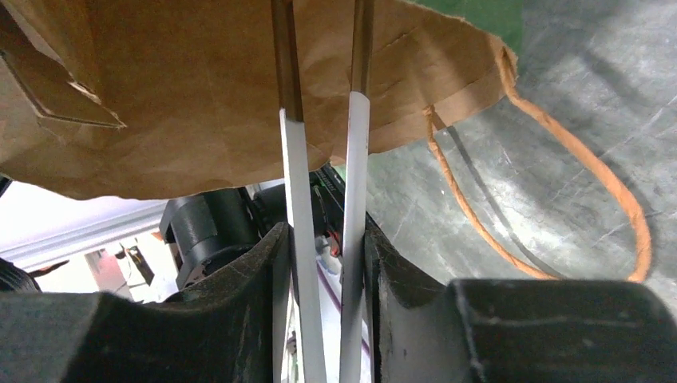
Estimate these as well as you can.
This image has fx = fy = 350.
From the viewpoint of this photo, point (384,94) is 16.2 centimetres away.
From the viewpoint of this photo, point (657,105) is 10.9 centimetres away.
From the viewpoint of this photo, point (531,109) is 14.5 centimetres away.
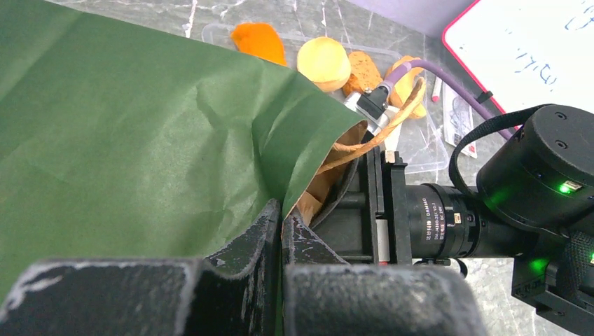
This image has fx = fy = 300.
From the viewpoint of this photo, point (387,56) is 59.0 centimetres away.
From the viewpoint of this photo, point (504,275) is 48.9 centimetres away.
From the viewpoint of this photo, point (526,235) is 21.3 centimetres away.
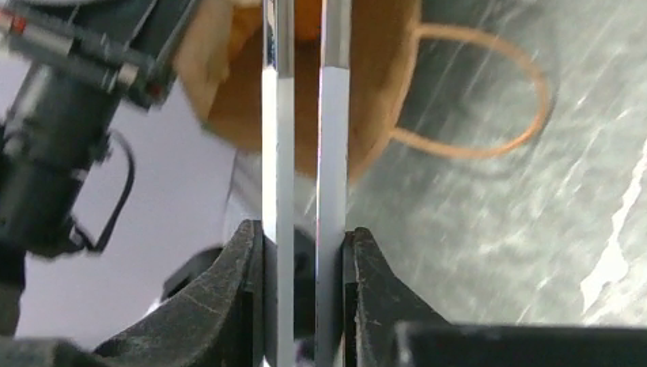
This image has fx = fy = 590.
From the viewpoint of this photo, point (49,80) is 34.6 centimetres away.
From the viewpoint of this photo, point (55,163) is 35.2 centimetres away.
From the viewpoint of this photo, point (218,42) is 39.7 centimetres away.
